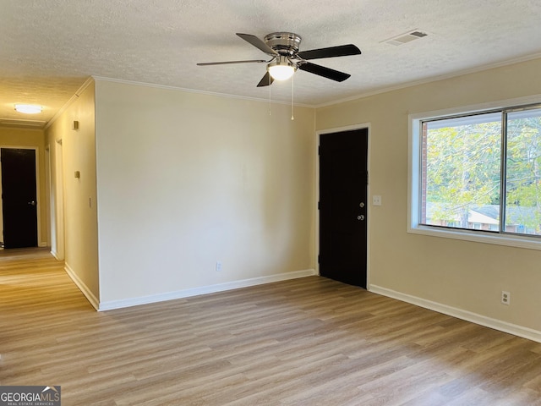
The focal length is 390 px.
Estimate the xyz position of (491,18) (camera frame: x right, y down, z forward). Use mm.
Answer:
(1484, -1240, 2594)

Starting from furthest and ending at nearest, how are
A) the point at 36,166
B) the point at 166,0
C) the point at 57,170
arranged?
the point at 36,166 → the point at 57,170 → the point at 166,0

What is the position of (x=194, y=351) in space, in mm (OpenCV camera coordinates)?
(-631, 1238, 3225)

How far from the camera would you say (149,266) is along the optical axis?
449cm

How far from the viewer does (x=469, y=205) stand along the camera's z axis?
4035 mm

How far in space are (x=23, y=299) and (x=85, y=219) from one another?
120cm

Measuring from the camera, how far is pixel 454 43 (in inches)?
121

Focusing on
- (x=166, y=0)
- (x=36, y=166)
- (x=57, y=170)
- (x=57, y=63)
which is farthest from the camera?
(x=36, y=166)

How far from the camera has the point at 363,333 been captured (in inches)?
142

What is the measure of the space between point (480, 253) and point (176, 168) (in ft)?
11.2

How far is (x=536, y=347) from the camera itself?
10.8 ft

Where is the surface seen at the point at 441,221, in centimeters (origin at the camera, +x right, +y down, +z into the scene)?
(191, 20, 431)

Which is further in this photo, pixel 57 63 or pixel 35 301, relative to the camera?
pixel 35 301

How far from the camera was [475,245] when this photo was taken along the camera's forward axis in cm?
387

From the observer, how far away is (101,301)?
165 inches

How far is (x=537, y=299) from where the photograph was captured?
3.42m

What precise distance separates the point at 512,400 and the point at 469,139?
8.22 feet

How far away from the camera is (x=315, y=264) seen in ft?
19.2

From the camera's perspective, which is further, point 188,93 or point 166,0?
point 188,93

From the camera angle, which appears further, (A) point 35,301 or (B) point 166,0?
(A) point 35,301

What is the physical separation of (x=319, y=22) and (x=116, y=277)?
333 cm

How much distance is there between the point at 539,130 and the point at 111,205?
427cm

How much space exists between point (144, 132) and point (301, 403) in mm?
3255
